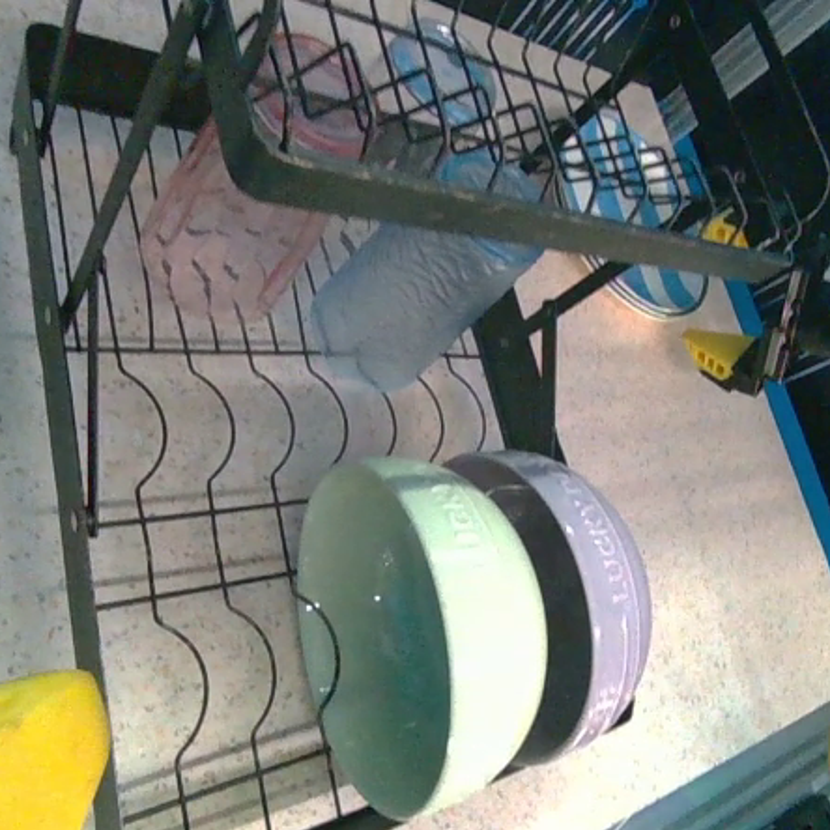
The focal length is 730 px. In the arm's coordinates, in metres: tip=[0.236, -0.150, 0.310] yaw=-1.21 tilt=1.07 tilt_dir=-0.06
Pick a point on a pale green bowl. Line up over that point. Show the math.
Pale green bowl: pixel (417, 645)
Where the gripper would land: (58, 768)
Gap right in the picture: about 0.143 m
Gap up in the picture: about 0.062 m
Picture right, in the arm's axes = (cos(yaw), sin(yaw)) = (cos(-1.21), sin(-1.21)) = (0.353, -0.936)
Picture up, in the arm's axes = (-sin(yaw), cos(yaw)) = (0.936, 0.353)
Move = gap right * picture right + gap up * picture up = 0.143 * (0.353, -0.936) + 0.062 * (0.936, 0.353) = (0.109, -0.112) m
Target = tip + move = (0.236, -0.150) + (0.109, -0.112) = (0.345, -0.262) m
Distance to move = sqrt(0.109^2 + (-0.112)^2) = 0.156 m
Already lined up (within 0.02 m)? 0.156 >= 0.02, so no
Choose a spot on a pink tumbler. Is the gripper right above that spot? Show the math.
Pink tumbler: pixel (234, 247)
Where the gripper would land: (58, 768)
Gap right in the picture: about 0.015 m
Gap up in the picture: about 0.247 m
Picture right, in the arm's axes = (cos(yaw), sin(yaw)) = (cos(-1.21), sin(-1.21)) = (0.353, -0.936)
Picture up, in the arm's axes = (-sin(yaw), cos(yaw)) = (0.936, 0.353)
Move = gap right * picture right + gap up * picture up = 0.015 * (0.353, -0.936) + 0.247 * (0.936, 0.353) = (0.236, 0.073) m
Target = tip + move = (0.236, -0.150) + (0.236, 0.073) = (0.472, -0.077) m
Distance to move = sqrt(0.236^2 + 0.073^2) = 0.247 m
Lined up (within 0.02 m)? 0.247 >= 0.02, so no
